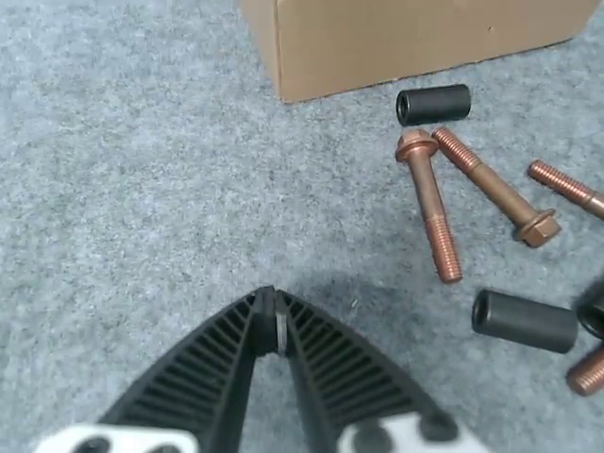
- Can you tell me which is farther away, the point at 30,173 or the point at 129,300?
- the point at 30,173
- Can you tell me which is farther away, the point at 594,278 or the box wall seen at 415,42?
- the box wall seen at 415,42
- Can you tell me which is farther away, the point at 33,317 or the point at 459,195?
- the point at 459,195
- What depth would a depth sensor at the camera report for the point at 22,200 in cm?
- 20 centimeters
- i need the depth for the point at 307,187
(Unit: cm)
- 21 centimeters
